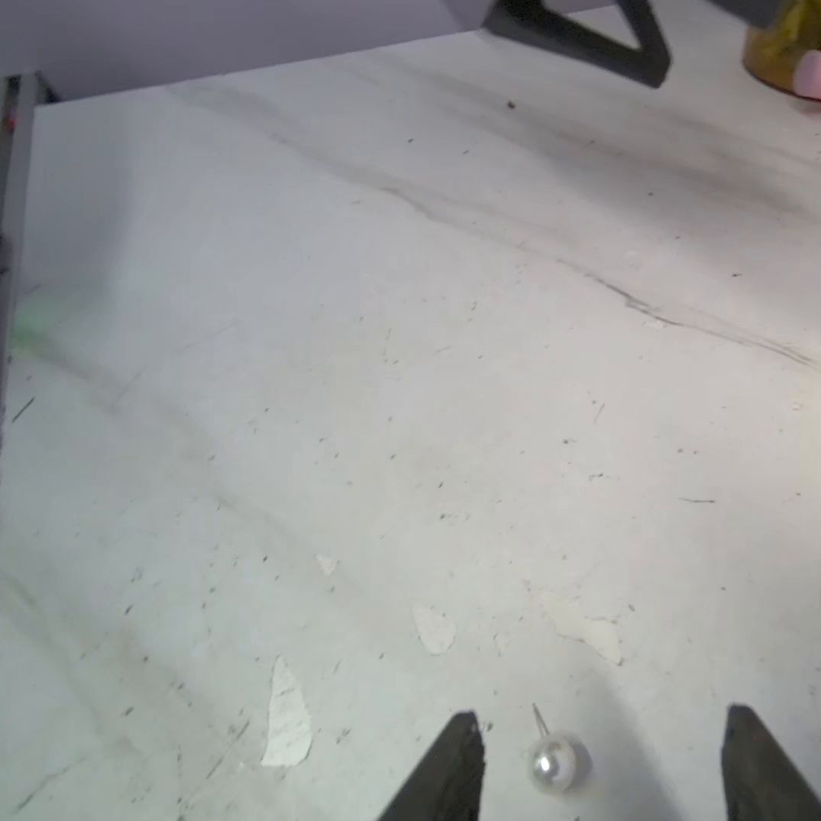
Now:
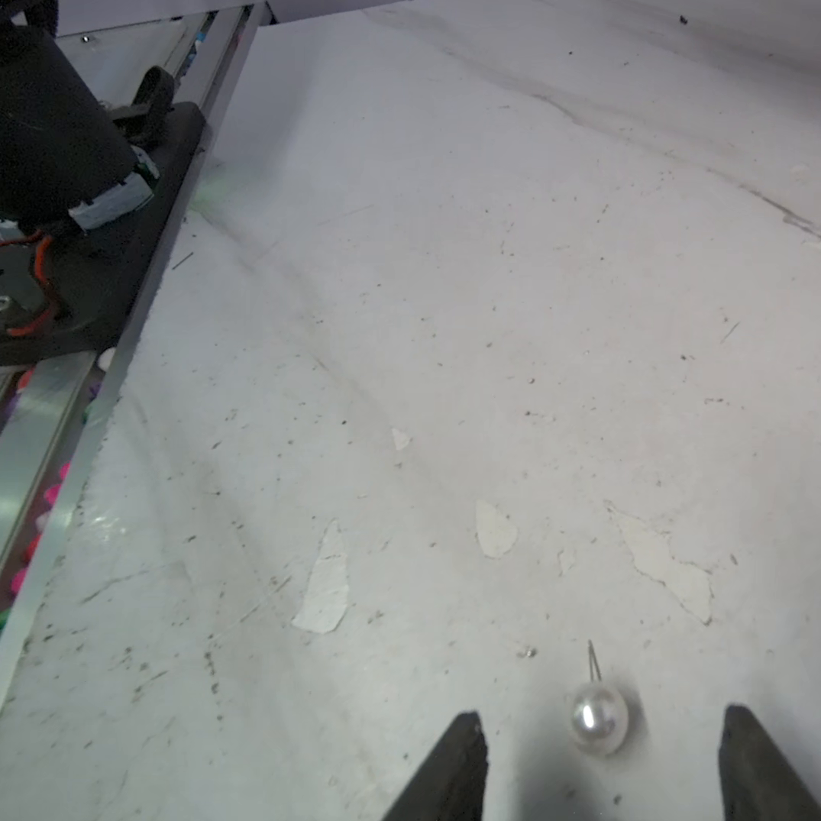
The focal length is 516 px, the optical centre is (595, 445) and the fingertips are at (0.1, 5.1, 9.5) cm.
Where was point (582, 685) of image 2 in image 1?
[534, 742]
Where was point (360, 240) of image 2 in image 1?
[233, 364]
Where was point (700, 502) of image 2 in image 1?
[599, 565]
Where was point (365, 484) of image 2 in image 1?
[302, 614]
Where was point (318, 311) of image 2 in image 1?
[207, 446]
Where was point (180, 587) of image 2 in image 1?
[130, 763]
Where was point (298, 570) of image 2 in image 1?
[254, 713]
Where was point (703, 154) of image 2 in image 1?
[551, 245]
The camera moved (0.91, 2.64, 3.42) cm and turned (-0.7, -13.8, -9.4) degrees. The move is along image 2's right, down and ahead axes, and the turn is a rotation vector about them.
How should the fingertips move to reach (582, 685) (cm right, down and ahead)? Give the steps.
Same point in image 1: (534, 742)
Lens distortion: small, but non-square pixels can throw off triangulation
Depth ≈ 12.1 cm
Right of the camera ≈ -0.3 cm
Down from the camera ≈ 5.3 cm
From the fingertips = (right, down, depth) - fingertips = (-0.3, 5.3, 12.1) - (0.1, 5.1, 9.5) = (-0.4, 0.2, 2.6) cm
Between the fingers? no
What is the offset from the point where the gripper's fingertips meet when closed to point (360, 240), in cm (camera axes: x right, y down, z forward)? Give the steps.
Same point in image 1: (233, 364)
Lens distortion: small, but non-square pixels can throw off triangulation
Depth ≈ 23.1 cm
Right of the camera ≈ -10.5 cm
Down from the camera ≈ -8.6 cm
From the fingertips = (right, down, depth) - fingertips = (-10.5, -8.6, 23.1) - (0.1, 5.1, 9.5) = (-10.6, -13.7, 13.6) cm
Between the fingers? no
